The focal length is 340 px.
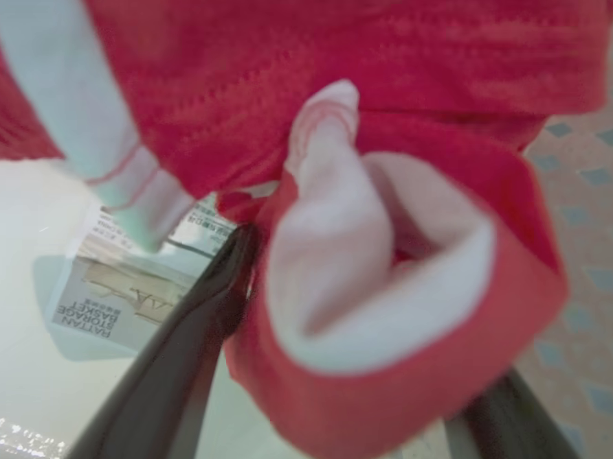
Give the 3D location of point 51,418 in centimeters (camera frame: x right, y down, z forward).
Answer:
(-11.3, 8.4, 14.8)

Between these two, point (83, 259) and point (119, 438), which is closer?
point (119, 438)

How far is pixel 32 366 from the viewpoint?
0.458ft

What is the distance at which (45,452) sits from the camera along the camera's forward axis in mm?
145

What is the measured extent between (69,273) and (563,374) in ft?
0.830

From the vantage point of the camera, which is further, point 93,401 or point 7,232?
point 93,401

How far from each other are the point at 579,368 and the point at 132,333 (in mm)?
232

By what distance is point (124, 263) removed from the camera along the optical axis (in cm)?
12.5

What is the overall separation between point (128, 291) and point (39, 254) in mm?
33

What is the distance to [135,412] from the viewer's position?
0.185 feet

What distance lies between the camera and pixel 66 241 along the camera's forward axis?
12.0cm

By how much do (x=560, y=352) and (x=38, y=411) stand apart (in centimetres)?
26.1

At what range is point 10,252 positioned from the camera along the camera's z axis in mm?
119

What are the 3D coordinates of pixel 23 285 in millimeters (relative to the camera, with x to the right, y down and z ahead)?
(-106, 21, 125)

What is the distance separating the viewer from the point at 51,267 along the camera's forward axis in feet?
0.405

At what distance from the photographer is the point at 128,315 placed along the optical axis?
13.5 centimetres

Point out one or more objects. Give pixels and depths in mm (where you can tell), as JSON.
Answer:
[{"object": "white cuff", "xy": [383, 312]}, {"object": "paper label", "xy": [93, 305], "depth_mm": 132}]
